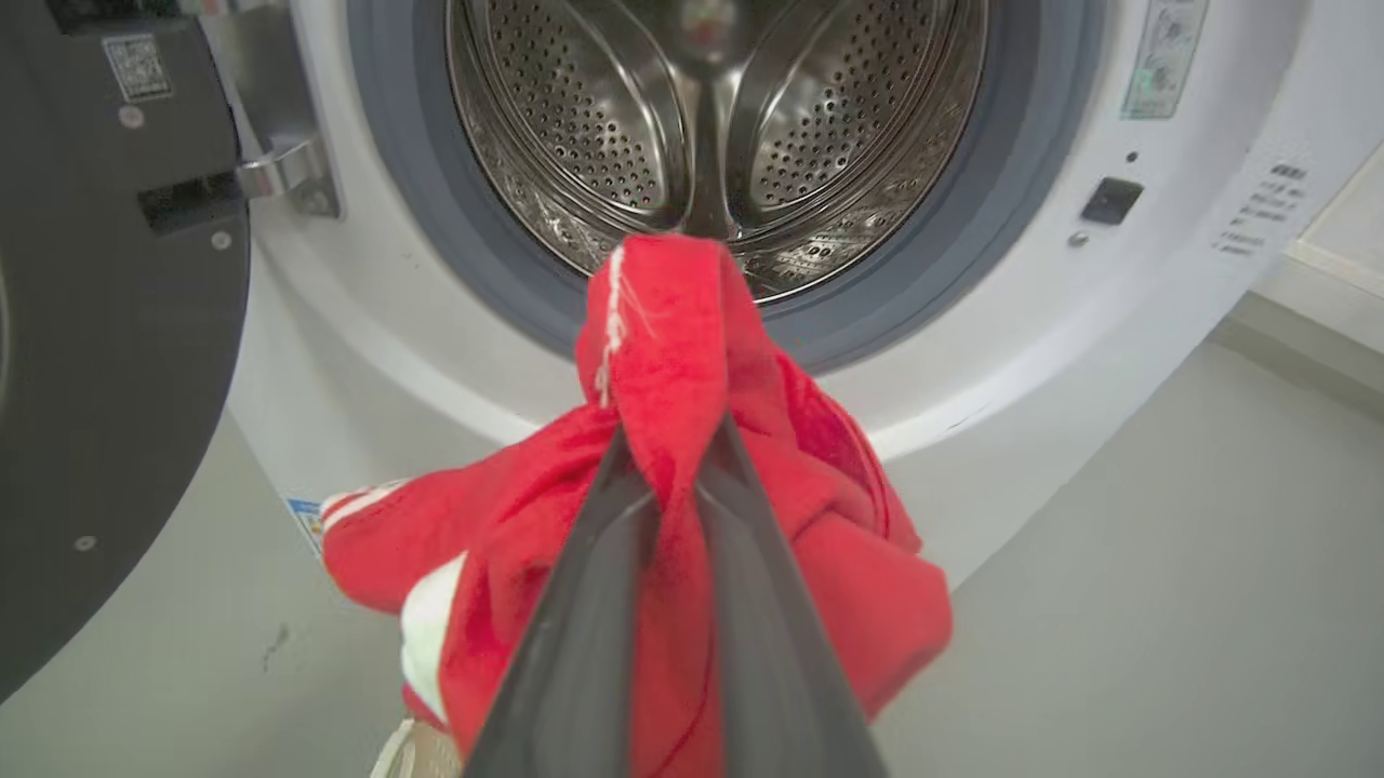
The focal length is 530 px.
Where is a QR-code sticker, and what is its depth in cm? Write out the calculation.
Pixel: (138, 67)
Opposite edges: (126, 36), (150, 99)
Size in pixels = sqrt((150 - 126)^2 + (99 - 36)^2) = 67 px
Actual size ≈ 2.2 cm
Depth = focal length * actual size / size in pixels = 530 * 2.2 / 67 = 17.4 cm
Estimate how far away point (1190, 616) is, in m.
0.645
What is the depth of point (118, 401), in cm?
21.9
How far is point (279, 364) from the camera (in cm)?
33.5
